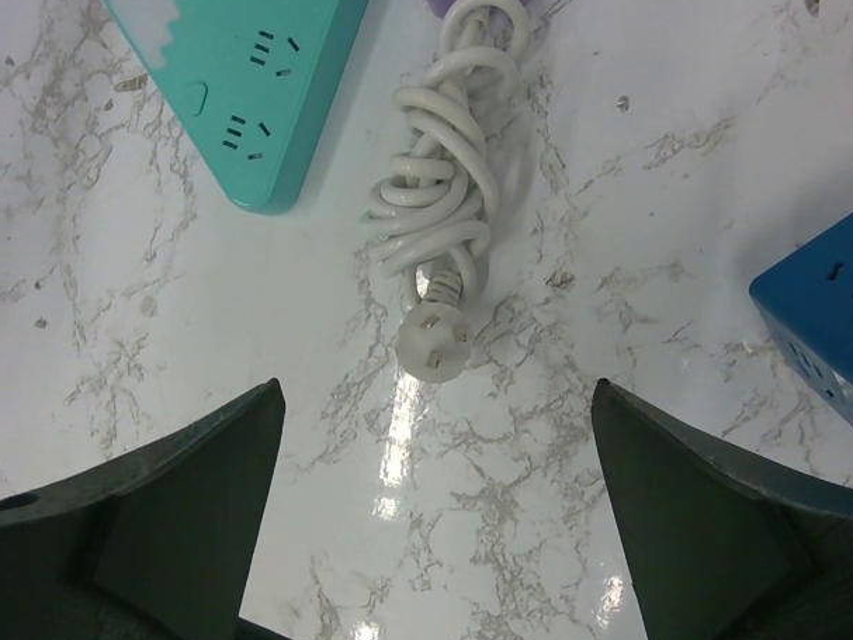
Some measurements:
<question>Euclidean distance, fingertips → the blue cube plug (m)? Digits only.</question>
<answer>0.131</answer>
